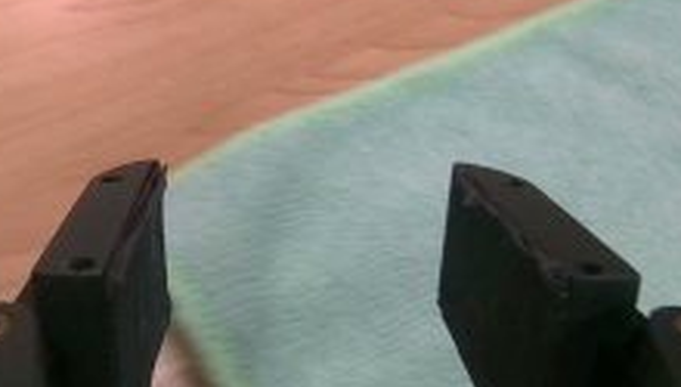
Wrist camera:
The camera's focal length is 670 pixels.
[request] distance camera the point at x=357, y=286
[centimeters] Round it.
[reply] That's 16 centimeters.
[request] Depth order question: does the point at x=441, y=193 come after the point at x=530, y=54 going away from the camera?
[reply] no
[request] Would you say the point at x=184, y=236 or the point at x=611, y=150 is farther from the camera?
[reply] That would be the point at x=611, y=150.
[request] How far away from the viewer does the point at x=639, y=69 sit? [centimeters] Round it.
[reply] About 22 centimeters from the camera.
[request] How far is the point at x=357, y=286 to the point at x=530, y=54? [centimeters] Round it.
[reply] 10 centimeters or so.
